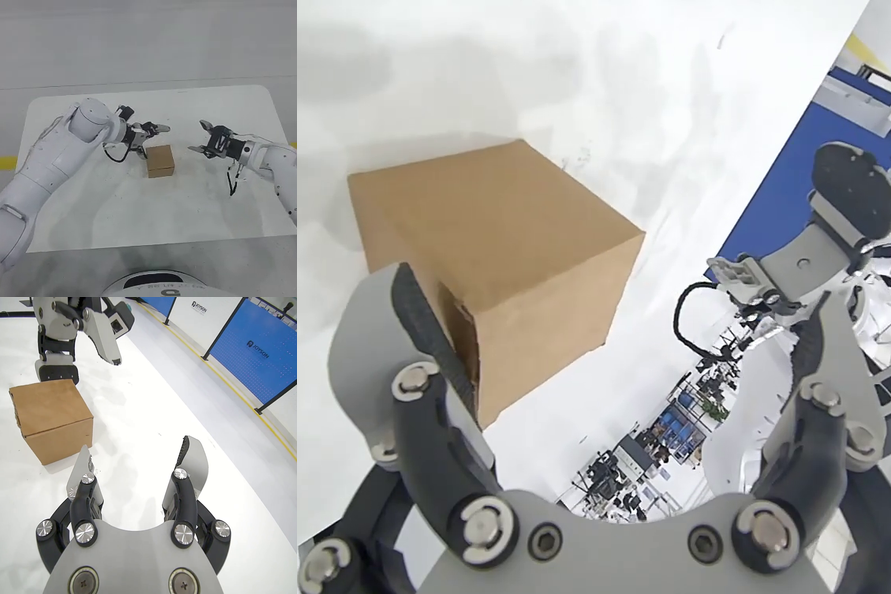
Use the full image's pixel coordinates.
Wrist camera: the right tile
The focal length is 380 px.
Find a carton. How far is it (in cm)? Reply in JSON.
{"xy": [502, 248], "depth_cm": 12.8}
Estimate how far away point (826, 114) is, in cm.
88.2
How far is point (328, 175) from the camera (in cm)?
12.9
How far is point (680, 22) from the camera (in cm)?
21.0
